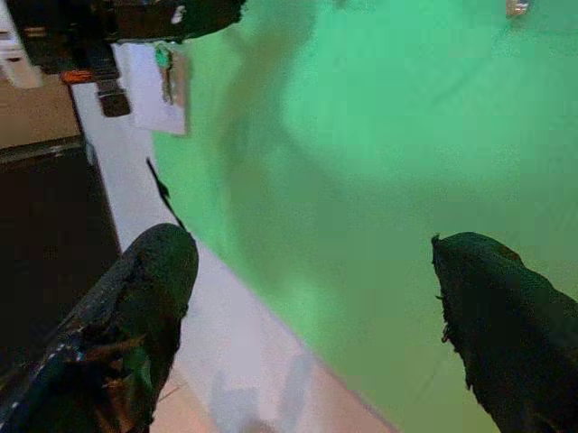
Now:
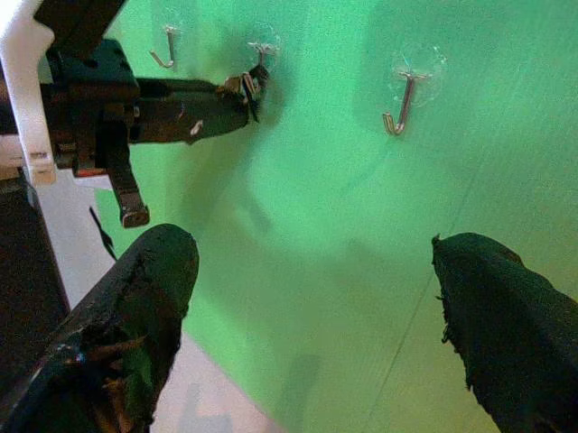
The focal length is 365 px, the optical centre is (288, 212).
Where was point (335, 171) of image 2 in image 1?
[425, 81]
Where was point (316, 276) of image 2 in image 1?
[392, 211]
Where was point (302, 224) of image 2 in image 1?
[379, 151]
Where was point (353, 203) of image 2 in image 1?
[446, 118]
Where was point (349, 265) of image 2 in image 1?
[434, 195]
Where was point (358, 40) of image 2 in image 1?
out of view
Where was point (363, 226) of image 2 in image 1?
[457, 146]
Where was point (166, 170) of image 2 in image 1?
[224, 107]
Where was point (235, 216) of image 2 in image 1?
[299, 151]
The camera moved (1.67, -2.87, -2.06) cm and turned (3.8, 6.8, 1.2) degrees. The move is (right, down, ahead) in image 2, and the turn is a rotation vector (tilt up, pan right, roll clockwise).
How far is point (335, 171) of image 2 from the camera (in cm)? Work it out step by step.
Same point in image 1: (425, 81)
Lens distortion: small
With the camera's turn undone = (425, 81) rotated by (-3.8, -6.8, -1.2) degrees = (373, 110)
Shift in y = 110 − 171 = -61 px
Pixels from centre = 110 − 212 = -102 px
Depth = (focal length × move down − pixels from centre × move ahead) ÷ shift = (365 × (-2.87) − (-102) × (-2.06)) ÷ (-61) = (-1047.55 − 210.12) ÷ (-61) = -1257.67 ÷ (-61) = 20.6 cm
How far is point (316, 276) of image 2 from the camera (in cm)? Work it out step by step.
Same point in image 1: (392, 211)
Lens distortion: small
With the camera's turn undone = (392, 211) rotated by (-3.8, -6.8, -1.2) degrees = (347, 233)
Shift in y = 233 − 276 = -43 px
Pixels from centre = 233 − 212 = 21 px
Depth = (focal length × move down − pixels from centre × move ahead) ÷ shift = (365 × (-2.87) − 21 × (-2.06)) ÷ (-43) = (-1047.55 − (-43.26)) ÷ (-43) = -1004.29 ÷ (-43) = 23.4 cm
